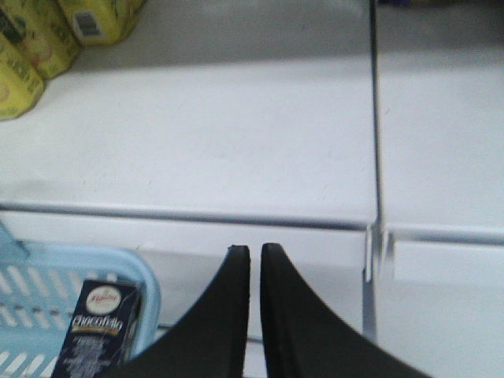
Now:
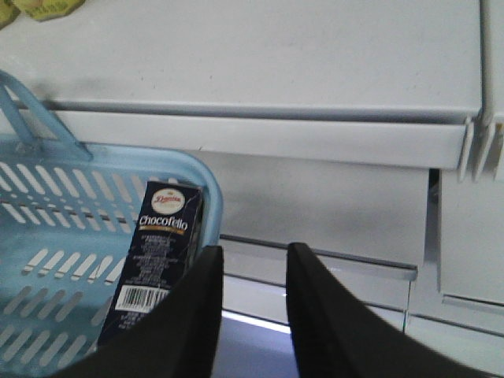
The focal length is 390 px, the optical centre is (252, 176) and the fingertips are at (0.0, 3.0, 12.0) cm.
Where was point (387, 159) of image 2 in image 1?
[307, 259]
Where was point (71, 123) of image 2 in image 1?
[9, 222]
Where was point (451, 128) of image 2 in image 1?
[354, 235]
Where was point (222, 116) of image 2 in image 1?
[159, 219]
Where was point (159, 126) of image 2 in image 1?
[98, 226]
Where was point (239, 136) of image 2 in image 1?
[175, 237]
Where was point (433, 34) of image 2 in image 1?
[338, 153]
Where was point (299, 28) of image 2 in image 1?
[230, 143]
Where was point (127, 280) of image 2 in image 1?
out of view
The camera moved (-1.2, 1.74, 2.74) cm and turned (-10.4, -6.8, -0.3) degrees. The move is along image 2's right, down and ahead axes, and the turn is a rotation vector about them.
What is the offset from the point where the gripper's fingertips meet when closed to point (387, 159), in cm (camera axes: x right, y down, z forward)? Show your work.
Match in image 1: (307, 259)
Lens distortion: small
Corrected for the turn = (307, 259) rotated by (10.4, 6.8, 0.3) degrees = (353, 188)
Shift in x = 353 - 387 = -34 px
Pixels from centre = 353 - 252 = 101 px
Depth = (focal length * move right - pixels from centre * move ahead) / shift = (390 * (-1.2) - 101 * 2.74) / (-34) = (-468 - 276.74) / (-34) = -744.74 / (-34) = 21.9 cm
Right of the camera = (x - centre x) * depth / focal length = (387 - 252) * 21.9 / 390 = 7.6 cm
Down from the camera = (y - centre y) * depth / focal length = (159 - 176) * 21.9 / 390 = -1.0 cm
Offset = (right, down, depth) - fingertips = (7.6, -1.0, 21.9) - (0.0, 3.0, 12.0) = (7.6, -4.0, 9.9) cm
Between the fingers? no
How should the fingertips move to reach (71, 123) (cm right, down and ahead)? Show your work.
Match in image 1: (9, 222)
Lens distortion: small
Corrected for the turn = (9, 222) rotated by (10.4, 6.8, 0.3) degrees = (70, 149)
Shift in y = 149 - 123 = 26 px
Pixels from centre = 149 - 176 = -27 px
Depth = (focal length * move down - pixels from centre * move ahead) / shift = (390 * 1.74 - (-27) * 2.74) / 26 = (678.6 - (-73.98)) / 26 = 752.58 / 26 = 28.9 cm
Right of the camera = (x - centre x) * depth / focal length = (71 - 252) * 28.9 / 390 = -13.4 cm
Down from the camera = (y - centre y) * depth / focal length = (123 - 176) * 28.9 / 390 = -3.9 cm
Offset = (right, down, depth) - fingertips = (-13.4, -3.9, 28.9) - (0.0, 3.0, 12.0) = (-13.4, -6.9, 16.9) cm
Between the fingers? no
